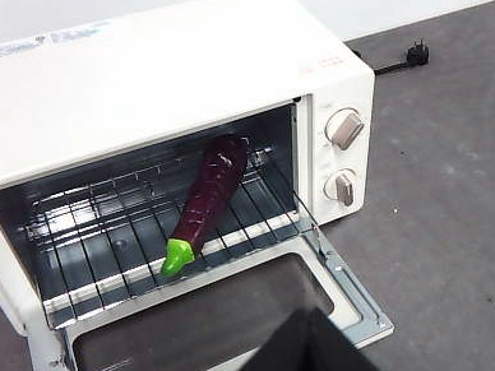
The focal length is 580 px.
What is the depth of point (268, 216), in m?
0.626
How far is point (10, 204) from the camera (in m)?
0.526
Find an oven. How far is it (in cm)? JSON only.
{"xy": [133, 58], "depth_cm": 53.0}
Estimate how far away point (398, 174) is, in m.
0.726
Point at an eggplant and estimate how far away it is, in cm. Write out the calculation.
Position in the image: (206, 204)
Opposite edges: (186, 199), (220, 213)
Size in the image = √((220 − 186)² + (213 − 199)²) = 37 px
Physical size ≈ 3.4 cm
Distance = focal length × physical size / size in the image = 580 × 3.4 / 37 = 53.3 cm
